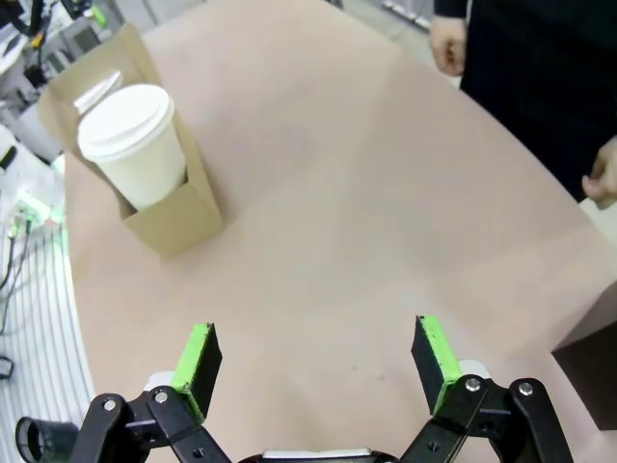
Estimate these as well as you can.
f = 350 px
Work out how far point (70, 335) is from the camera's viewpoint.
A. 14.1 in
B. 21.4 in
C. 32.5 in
B. 21.4 in

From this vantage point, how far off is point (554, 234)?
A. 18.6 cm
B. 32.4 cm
B. 32.4 cm

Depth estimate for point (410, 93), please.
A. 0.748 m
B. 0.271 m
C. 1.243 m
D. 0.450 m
D. 0.450 m

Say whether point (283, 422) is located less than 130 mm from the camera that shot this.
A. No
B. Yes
A. No

